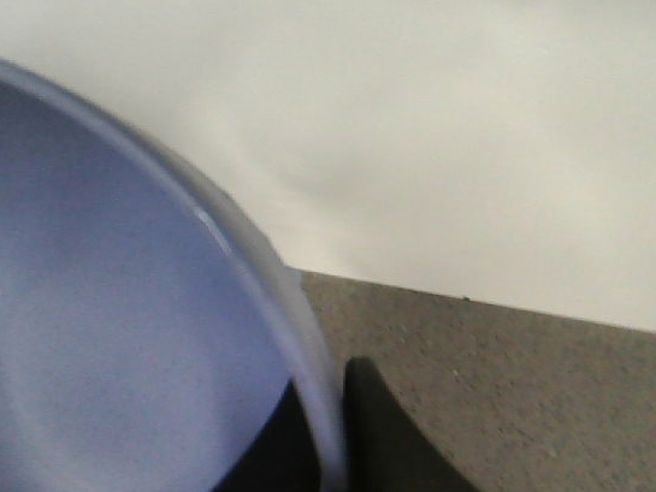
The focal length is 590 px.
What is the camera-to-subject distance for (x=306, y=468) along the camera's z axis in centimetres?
7.7

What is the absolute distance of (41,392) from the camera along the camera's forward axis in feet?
0.502

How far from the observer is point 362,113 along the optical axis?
0.306 metres

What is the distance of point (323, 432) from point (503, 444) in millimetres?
325

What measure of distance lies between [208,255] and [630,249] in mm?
318

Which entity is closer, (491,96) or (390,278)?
(491,96)

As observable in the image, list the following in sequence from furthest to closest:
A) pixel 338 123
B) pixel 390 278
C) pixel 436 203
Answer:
pixel 390 278 → pixel 436 203 → pixel 338 123

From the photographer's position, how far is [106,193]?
13.9 cm

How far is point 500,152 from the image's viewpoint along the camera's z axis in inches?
12.41

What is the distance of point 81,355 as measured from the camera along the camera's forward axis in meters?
0.152

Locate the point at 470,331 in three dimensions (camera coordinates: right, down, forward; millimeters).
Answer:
(102, 61, 420)

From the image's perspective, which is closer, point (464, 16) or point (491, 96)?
point (464, 16)

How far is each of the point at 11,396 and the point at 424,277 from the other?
30.9 centimetres

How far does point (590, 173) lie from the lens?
1.050 ft

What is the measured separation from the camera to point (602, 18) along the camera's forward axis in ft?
0.815

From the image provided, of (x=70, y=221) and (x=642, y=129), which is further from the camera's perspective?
(x=642, y=129)

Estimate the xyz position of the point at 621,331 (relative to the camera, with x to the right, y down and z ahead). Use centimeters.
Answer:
(21.7, 6.3, 43.5)

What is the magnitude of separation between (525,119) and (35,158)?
23.5 centimetres

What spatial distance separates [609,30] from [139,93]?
0.230m

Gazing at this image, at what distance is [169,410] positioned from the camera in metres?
0.149

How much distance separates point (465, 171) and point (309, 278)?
0.149 m

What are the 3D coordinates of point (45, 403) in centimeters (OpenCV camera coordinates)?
(-7.2, 4.0, 15.3)

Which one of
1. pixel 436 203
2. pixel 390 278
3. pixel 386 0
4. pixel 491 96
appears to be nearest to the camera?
pixel 386 0
